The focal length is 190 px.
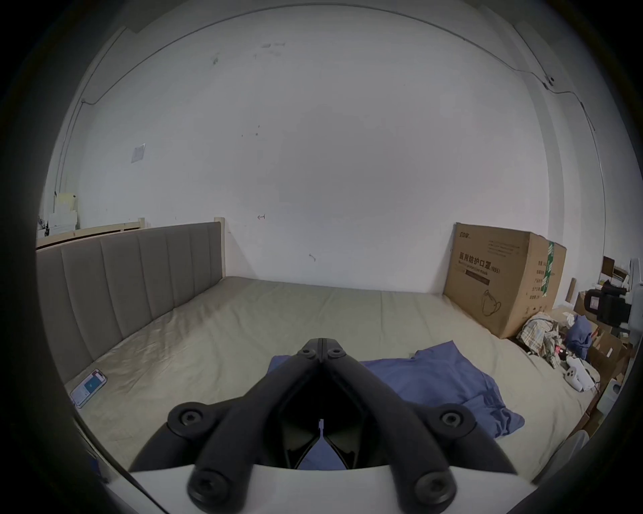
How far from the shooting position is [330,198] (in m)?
1.074

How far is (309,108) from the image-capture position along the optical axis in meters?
0.957

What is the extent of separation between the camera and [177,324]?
558mm

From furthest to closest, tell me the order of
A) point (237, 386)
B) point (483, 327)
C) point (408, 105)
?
point (408, 105)
point (483, 327)
point (237, 386)

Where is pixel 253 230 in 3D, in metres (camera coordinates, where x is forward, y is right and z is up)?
(1.132, -0.427, 0.171)

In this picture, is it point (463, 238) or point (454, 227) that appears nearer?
point (463, 238)

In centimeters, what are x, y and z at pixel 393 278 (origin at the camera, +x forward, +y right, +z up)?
(115.4, 45.3, -13.5)

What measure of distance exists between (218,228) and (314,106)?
98.2 centimetres

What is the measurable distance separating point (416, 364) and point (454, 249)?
0.919 metres

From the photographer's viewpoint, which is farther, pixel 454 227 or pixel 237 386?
pixel 454 227

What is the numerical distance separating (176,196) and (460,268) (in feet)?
6.654

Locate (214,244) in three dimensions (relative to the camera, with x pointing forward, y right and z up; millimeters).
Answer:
(1011, -640, 81)

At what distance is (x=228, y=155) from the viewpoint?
1.037 metres

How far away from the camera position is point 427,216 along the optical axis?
3.485ft

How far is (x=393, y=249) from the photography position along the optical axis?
1.116m

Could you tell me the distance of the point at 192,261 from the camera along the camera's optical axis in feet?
2.656

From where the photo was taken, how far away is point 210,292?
891 mm

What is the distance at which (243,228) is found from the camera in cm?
113.2

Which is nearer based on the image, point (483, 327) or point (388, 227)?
point (483, 327)

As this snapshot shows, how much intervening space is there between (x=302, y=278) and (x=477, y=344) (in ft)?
3.314

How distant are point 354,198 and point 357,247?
291 millimetres

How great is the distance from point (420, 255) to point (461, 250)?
0.284 m

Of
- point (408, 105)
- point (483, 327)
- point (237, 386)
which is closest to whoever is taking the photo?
point (237, 386)
